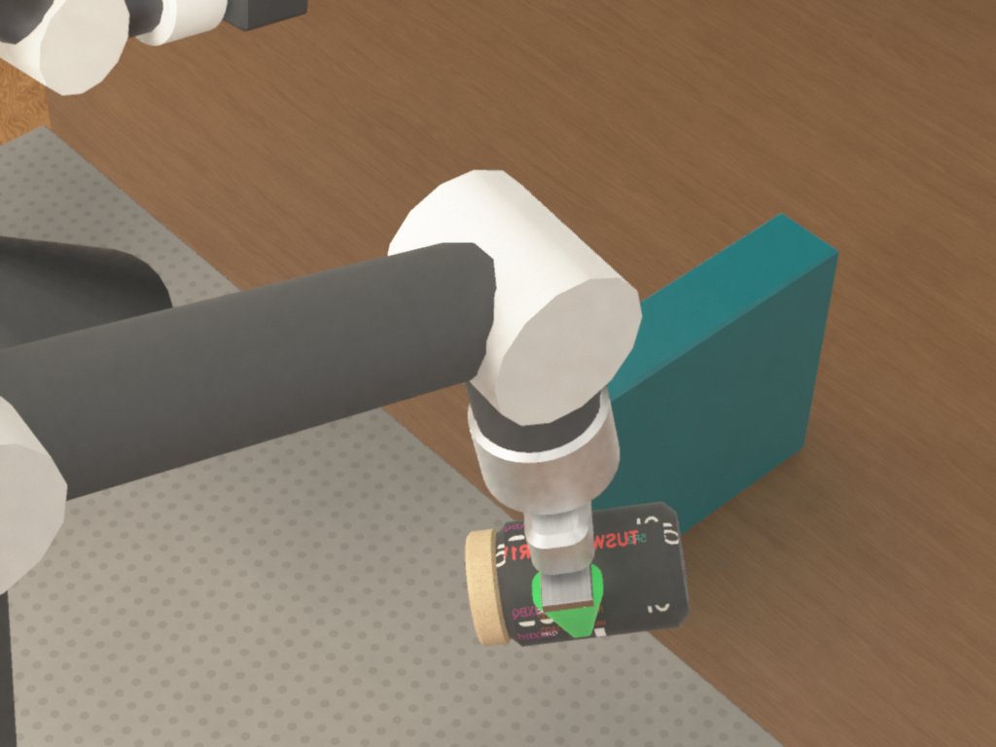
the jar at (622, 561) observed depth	1.04 meters
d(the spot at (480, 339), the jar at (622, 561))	0.20 meters
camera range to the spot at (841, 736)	2.05 meters
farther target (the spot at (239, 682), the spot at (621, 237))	the spot at (621, 237)
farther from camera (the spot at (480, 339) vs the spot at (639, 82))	the spot at (639, 82)
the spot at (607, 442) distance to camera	0.97 meters
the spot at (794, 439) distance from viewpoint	2.28 meters
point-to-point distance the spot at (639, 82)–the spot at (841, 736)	1.02 meters
